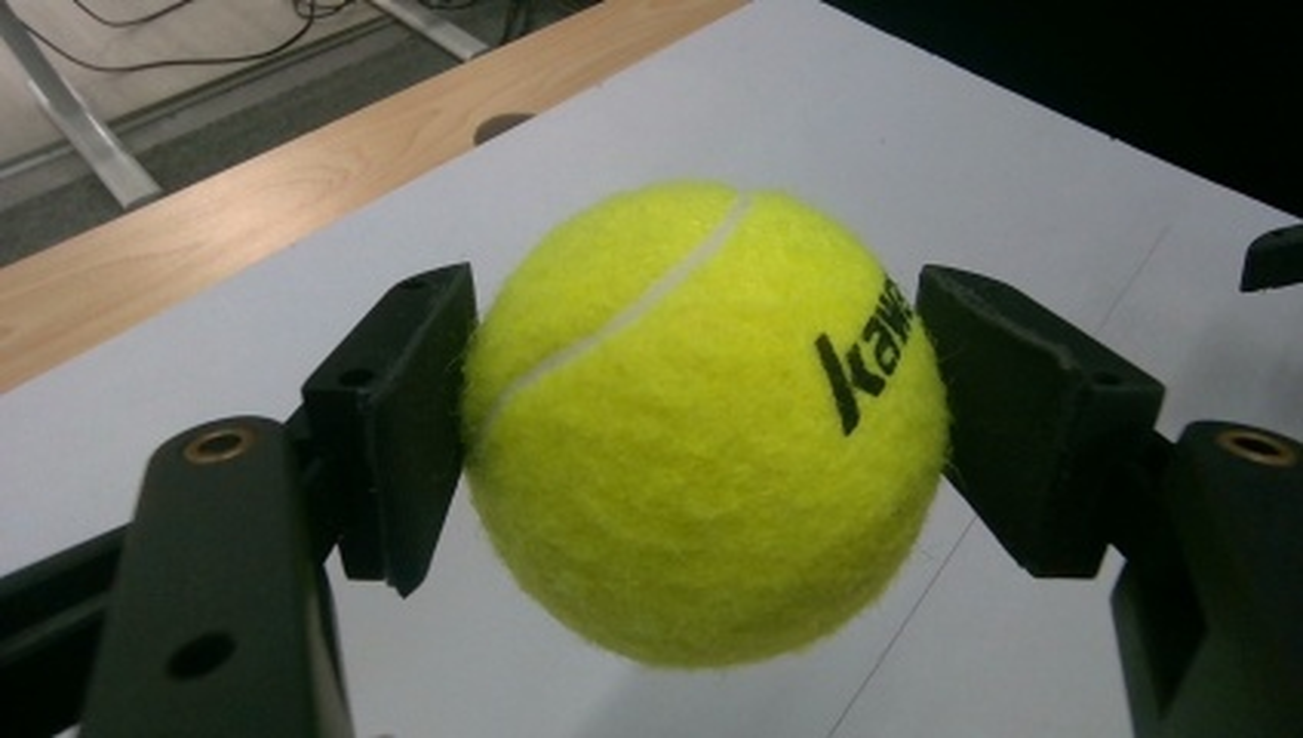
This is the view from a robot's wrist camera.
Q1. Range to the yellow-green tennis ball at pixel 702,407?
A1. ~3.0 inches.

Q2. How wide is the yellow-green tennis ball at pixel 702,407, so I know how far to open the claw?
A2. ~2.6 inches.

